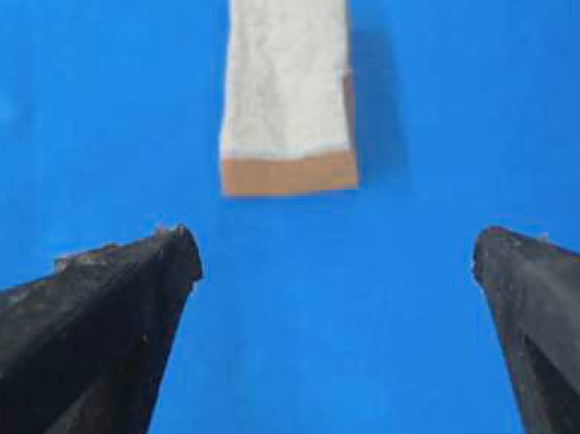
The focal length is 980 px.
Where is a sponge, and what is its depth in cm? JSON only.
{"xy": [288, 109], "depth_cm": 42.5}
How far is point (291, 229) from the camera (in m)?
0.413
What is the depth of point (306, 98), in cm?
42.8
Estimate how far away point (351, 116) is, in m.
0.435
